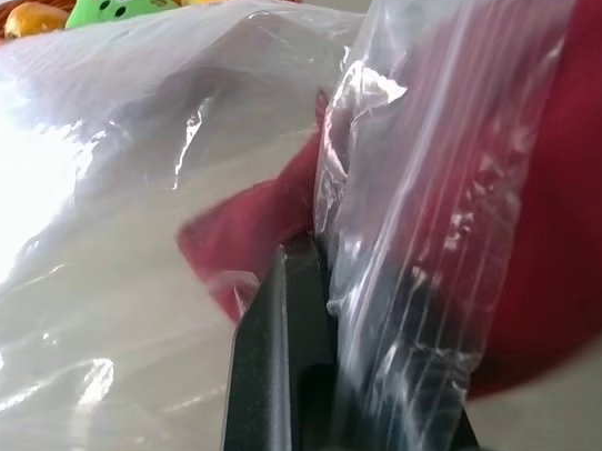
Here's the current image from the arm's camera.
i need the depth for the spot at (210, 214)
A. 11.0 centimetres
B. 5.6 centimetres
A
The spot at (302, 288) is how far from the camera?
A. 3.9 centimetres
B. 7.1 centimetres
B
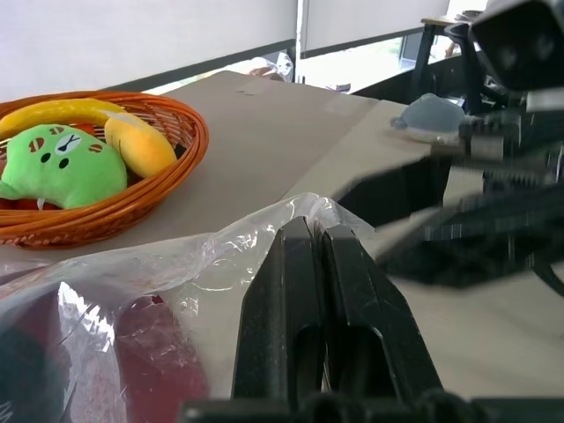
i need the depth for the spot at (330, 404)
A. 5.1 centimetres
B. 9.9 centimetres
A
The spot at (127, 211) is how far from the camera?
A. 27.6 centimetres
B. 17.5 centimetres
A
